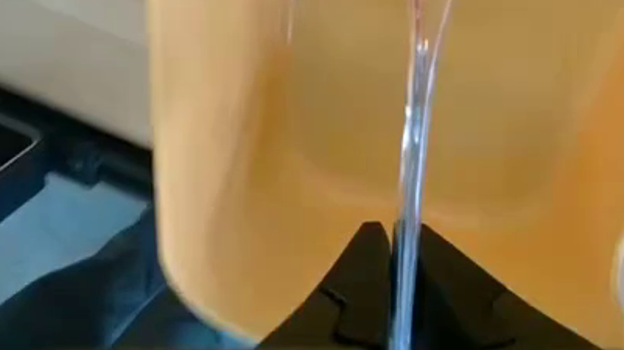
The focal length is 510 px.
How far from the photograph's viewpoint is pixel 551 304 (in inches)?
6.48

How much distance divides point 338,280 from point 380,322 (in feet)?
0.045

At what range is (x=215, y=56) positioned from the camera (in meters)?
0.150

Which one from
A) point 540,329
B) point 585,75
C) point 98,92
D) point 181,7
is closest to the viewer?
point 540,329

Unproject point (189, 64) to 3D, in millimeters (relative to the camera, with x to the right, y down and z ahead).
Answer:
(-32, -29, 134)

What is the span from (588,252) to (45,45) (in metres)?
0.233

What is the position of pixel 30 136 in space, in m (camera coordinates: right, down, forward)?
(-0.123, -0.017, 0.230)

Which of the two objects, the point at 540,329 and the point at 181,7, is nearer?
the point at 540,329

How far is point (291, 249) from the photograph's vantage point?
0.200 m

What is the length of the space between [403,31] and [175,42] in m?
0.091

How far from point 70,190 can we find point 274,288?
13.6 cm

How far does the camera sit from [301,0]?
18.7 cm

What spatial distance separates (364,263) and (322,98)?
0.427ft

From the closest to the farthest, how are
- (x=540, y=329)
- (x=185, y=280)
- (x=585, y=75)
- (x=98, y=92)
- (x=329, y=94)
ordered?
(x=540, y=329), (x=185, y=280), (x=585, y=75), (x=329, y=94), (x=98, y=92)

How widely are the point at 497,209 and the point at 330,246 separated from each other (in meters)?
0.072

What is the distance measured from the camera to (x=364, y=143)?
0.692ft

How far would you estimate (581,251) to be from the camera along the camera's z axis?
0.174 metres

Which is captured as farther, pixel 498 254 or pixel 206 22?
pixel 498 254

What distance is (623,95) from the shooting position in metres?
0.163

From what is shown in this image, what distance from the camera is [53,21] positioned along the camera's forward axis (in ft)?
0.713

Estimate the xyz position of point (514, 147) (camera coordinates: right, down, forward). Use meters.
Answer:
(0.081, -0.011, 0.196)

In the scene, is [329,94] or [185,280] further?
[329,94]

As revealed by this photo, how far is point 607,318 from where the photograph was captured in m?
0.146
